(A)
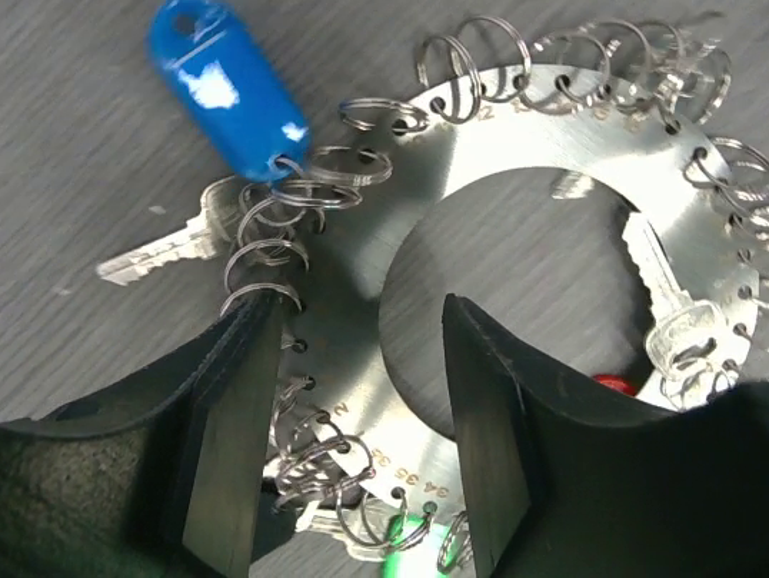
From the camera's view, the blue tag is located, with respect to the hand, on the left.
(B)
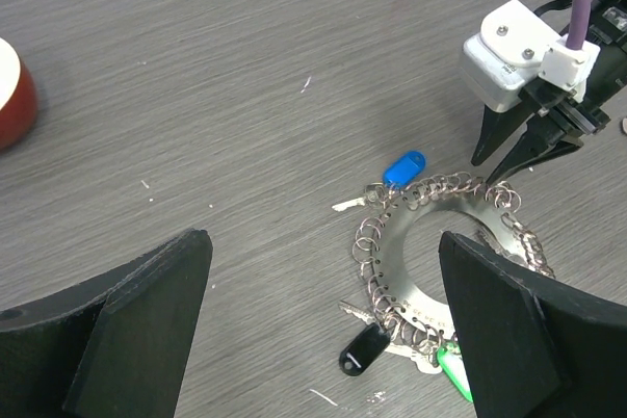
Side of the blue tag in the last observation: right.
